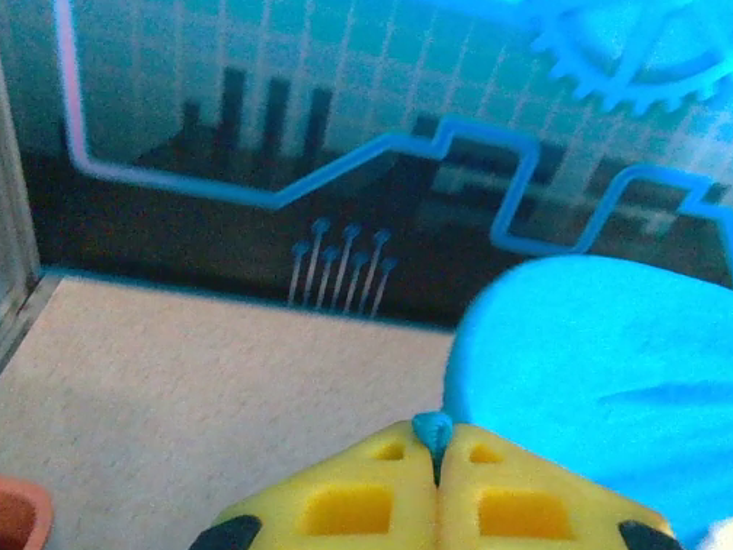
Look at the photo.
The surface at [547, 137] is 298 millimetres above the table.
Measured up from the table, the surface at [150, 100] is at 241 millimetres.
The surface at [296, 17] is 357 millimetres above the table.
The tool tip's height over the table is 461 millimetres.
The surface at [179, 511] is 0 millimetres above the table.
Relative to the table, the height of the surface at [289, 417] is 0 millimetres.
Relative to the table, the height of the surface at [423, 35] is 370 millimetres.
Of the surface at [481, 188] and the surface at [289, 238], the surface at [289, 238] is lower.
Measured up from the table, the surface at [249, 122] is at 239 millimetres.
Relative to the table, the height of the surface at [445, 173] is 228 millimetres.
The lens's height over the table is 542 millimetres.
